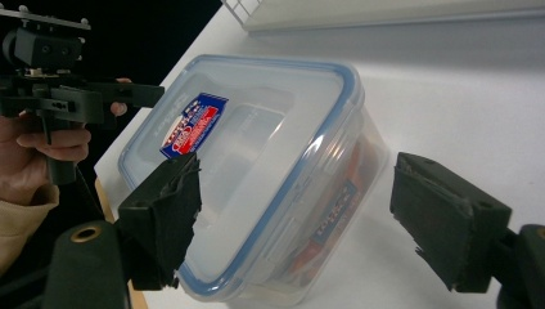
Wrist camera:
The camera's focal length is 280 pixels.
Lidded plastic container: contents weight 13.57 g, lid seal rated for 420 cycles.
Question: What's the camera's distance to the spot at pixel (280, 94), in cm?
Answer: Around 14.8 cm

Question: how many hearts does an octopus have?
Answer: three

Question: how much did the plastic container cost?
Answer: can't tell from the photo

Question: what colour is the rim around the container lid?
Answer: blue

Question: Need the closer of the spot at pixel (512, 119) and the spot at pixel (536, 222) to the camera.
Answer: The spot at pixel (536, 222)

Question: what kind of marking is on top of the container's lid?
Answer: a printed brand sticker

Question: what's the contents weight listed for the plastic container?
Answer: The contents weight is listed as 13.57 g.

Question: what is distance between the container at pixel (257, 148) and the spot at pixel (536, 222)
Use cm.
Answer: Around 12.4 cm

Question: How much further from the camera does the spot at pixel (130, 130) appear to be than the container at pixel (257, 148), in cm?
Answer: Around 32.9 cm

